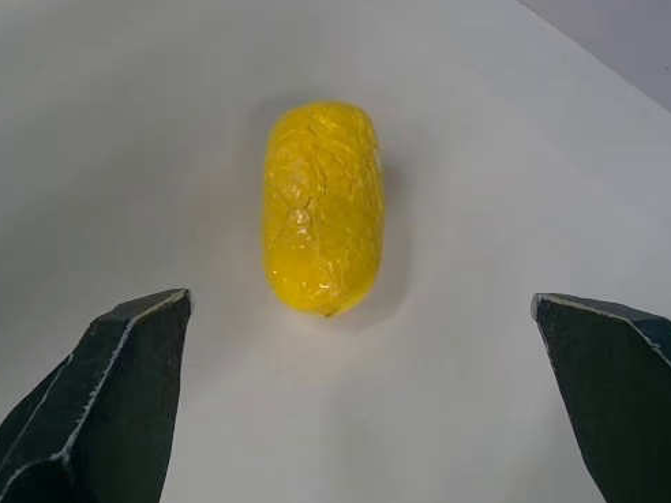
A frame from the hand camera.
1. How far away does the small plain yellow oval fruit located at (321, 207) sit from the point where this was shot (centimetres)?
Approximately 18.3 centimetres.
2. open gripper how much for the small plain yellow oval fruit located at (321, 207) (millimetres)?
Approximately 42 millimetres.
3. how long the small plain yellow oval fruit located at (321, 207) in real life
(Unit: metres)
Approximately 0.078 metres.
